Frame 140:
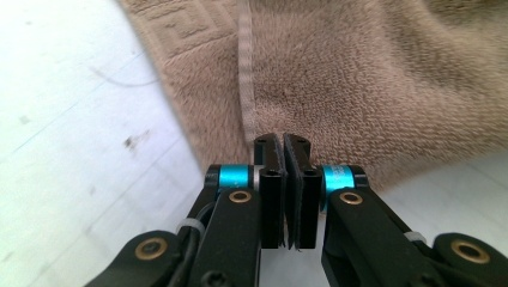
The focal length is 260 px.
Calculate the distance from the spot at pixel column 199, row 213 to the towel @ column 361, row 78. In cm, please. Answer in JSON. {"estimate_cm": 10.3}
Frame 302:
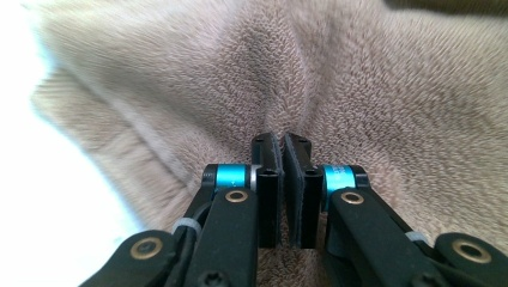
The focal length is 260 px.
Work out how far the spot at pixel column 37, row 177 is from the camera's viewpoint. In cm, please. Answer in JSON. {"estimate_cm": 11.9}
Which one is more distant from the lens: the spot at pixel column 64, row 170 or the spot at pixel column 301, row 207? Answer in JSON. {"estimate": "spot at pixel column 64, row 170"}
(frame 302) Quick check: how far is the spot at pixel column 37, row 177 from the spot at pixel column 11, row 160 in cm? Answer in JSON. {"estimate_cm": 1.5}
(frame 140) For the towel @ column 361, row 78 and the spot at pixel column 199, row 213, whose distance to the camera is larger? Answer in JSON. {"estimate": "towel @ column 361, row 78"}
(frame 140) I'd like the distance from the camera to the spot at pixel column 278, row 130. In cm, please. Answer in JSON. {"estimate_cm": 11.5}
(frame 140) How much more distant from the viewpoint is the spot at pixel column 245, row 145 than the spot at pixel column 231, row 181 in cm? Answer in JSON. {"estimate_cm": 3.6}
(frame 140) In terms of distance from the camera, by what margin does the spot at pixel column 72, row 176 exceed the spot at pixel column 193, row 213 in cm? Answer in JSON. {"estimate_cm": 4.8}
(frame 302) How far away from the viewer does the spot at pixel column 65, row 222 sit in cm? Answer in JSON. {"estimate_cm": 11.3}
